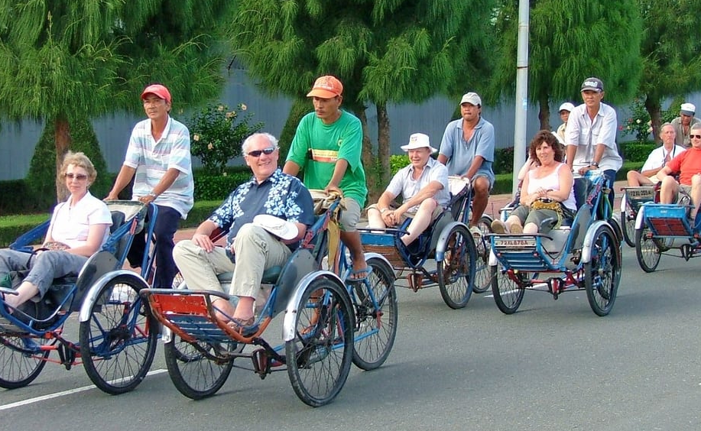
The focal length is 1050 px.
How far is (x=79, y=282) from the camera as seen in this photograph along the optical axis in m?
6.74

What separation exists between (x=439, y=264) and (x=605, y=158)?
310cm

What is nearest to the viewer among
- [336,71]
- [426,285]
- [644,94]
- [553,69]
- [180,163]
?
[180,163]

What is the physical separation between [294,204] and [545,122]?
19.2 meters

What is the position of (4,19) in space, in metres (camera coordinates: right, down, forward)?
(-4.56, -2.58, 13.90)

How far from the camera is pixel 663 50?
90.3ft

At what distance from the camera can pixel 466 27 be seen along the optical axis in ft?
62.6

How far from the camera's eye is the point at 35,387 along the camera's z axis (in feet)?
23.5

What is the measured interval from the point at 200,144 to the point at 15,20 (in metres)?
6.78

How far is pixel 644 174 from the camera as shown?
1386cm

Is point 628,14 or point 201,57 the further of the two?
point 628,14

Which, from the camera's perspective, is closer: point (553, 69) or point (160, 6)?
point (160, 6)

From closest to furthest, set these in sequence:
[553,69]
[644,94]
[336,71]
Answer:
[336,71] → [553,69] → [644,94]

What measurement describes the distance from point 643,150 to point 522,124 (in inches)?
624

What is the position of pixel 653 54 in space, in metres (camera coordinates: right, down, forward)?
(8.01, -4.25, 27.82)

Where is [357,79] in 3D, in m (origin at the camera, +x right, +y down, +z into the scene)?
(0.12, -2.43, 18.81)

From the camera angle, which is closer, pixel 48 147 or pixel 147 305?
pixel 147 305

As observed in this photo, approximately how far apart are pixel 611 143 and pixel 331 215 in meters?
5.37

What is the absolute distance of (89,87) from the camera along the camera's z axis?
13.9m

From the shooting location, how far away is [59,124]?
49.0ft

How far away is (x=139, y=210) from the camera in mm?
7468

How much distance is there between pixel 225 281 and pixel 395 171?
16132mm

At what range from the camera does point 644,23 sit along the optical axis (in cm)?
2755
